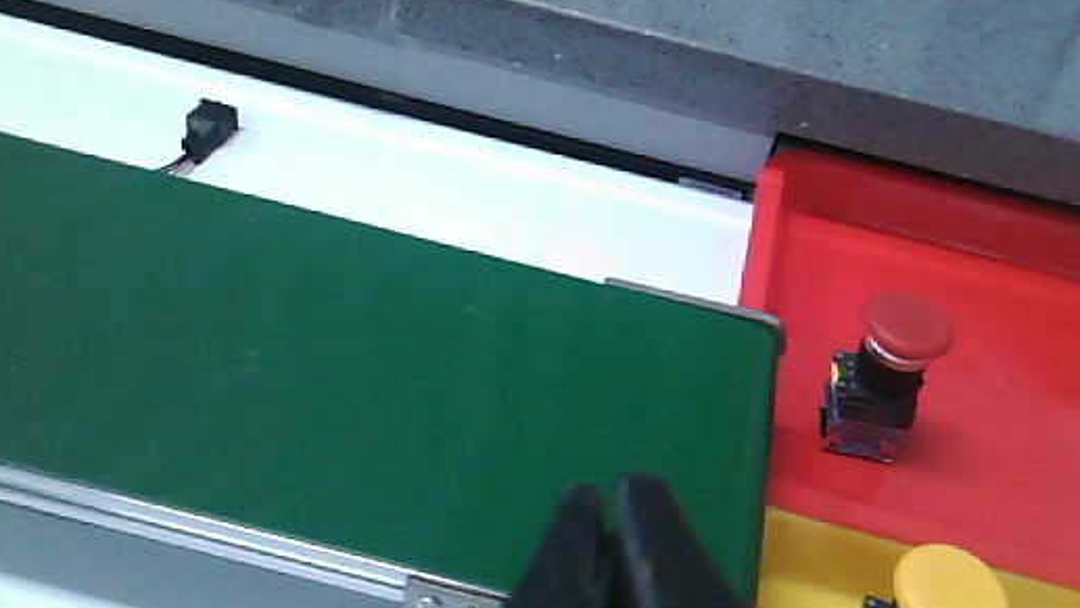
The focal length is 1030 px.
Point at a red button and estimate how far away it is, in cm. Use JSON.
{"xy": [911, 326], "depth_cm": 43.2}
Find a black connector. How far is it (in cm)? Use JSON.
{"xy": [209, 122], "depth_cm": 55.8}
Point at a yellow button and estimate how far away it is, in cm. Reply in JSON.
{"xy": [949, 592], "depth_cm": 34.0}
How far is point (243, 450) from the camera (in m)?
0.341
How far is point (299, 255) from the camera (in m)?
0.412
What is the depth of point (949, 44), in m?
0.590
